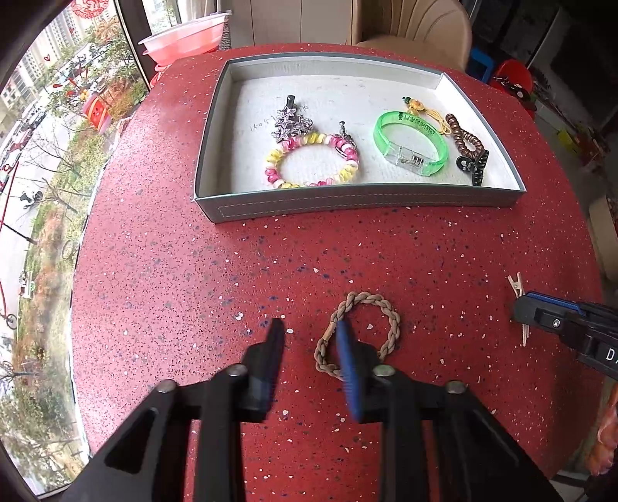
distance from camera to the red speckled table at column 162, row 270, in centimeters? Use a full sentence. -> The distance from the camera to the red speckled table at column 162, row 270 is 15.4 cm.
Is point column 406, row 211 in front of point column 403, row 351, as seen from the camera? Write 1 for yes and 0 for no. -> 0
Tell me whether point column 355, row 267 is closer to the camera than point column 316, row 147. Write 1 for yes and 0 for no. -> 1
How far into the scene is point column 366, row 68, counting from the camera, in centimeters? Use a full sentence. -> Point column 366, row 68 appears at a camera distance of 22.4 cm.
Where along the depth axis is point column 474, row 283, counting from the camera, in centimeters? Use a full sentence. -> Relative to the camera, point column 474, row 283 sits at a depth of 16.4 cm.
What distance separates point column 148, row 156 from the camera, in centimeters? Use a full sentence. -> Point column 148, row 156 is at a depth of 18.5 cm.
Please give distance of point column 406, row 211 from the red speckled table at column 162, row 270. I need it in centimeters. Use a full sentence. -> The distance from point column 406, row 211 to the red speckled table at column 162, row 270 is 19.5 cm.
